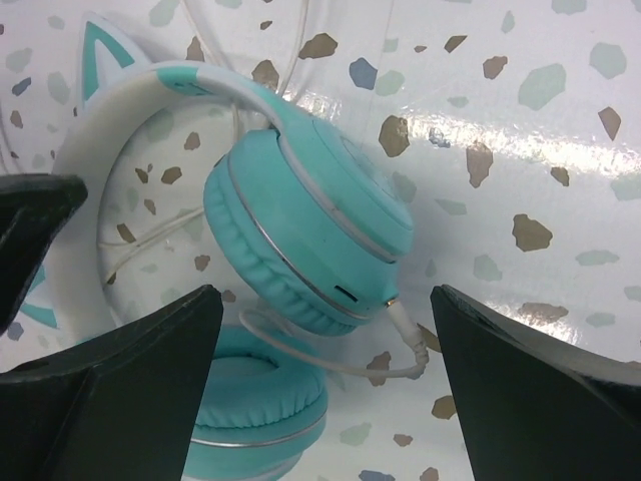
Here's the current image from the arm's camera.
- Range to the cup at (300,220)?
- 0.13m
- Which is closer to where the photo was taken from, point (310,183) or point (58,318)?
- Point (310,183)
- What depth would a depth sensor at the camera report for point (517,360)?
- 0.08m
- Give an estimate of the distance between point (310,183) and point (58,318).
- 0.18m
